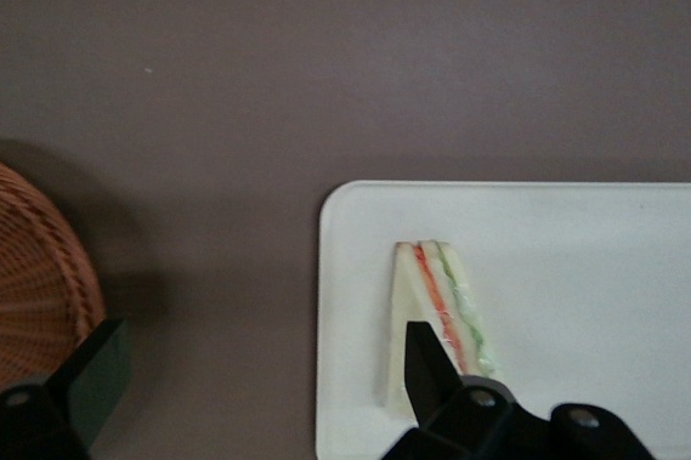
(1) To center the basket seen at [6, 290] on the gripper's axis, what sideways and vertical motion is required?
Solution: 219 millimeters to the left; 69 millimeters down
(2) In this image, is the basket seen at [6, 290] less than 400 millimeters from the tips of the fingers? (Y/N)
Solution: Y
